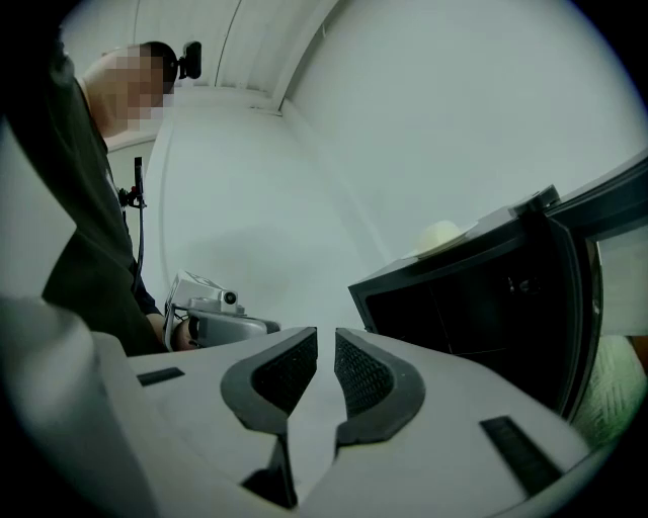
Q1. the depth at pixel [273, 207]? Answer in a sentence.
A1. It's roughly 73.6 centimeters from the lens.

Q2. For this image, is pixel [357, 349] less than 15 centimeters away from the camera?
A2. yes

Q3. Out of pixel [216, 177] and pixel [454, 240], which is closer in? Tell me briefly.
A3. Pixel [454, 240], by the look of it.

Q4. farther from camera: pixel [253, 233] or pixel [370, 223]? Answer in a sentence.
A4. Pixel [370, 223] sits farther back.

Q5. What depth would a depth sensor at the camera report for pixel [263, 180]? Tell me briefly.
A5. 76.9 centimeters from the camera.

